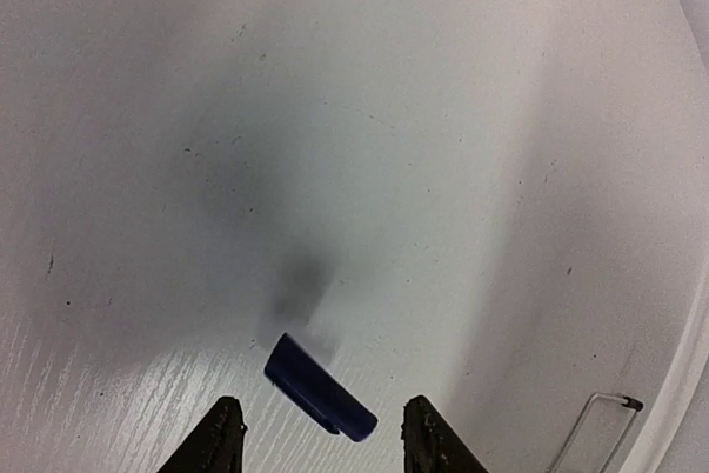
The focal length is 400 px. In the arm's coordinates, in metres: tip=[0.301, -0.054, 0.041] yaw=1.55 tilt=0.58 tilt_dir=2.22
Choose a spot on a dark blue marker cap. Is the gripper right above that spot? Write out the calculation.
Dark blue marker cap: pixel (314, 387)
Spot straight below the gripper: (294, 374)
Gap right in the image ≈ 0.004 m
Gap up in the image ≈ -0.003 m
Image right, in the arm's axes = (cos(yaw), sin(yaw)) = (cos(1.55), sin(1.55)) = (0.021, 1.000)
Image up, in the arm's axes = (-sin(yaw), cos(yaw)) = (-1.000, 0.021)
Move = gap right × image right + gap up × image up = 0.004 × (0.021, 1.000) + (-0.003) × (-1.000, 0.021) = (0.003, 0.004) m
Goal = tip + move = (0.301, -0.054) + (0.003, 0.004) = (0.304, -0.050) m
Length of the move = √(0.003² + 0.004²) = 0.005 m
Lined up (within 0.02 m)? 0.005 < 0.02, so yes
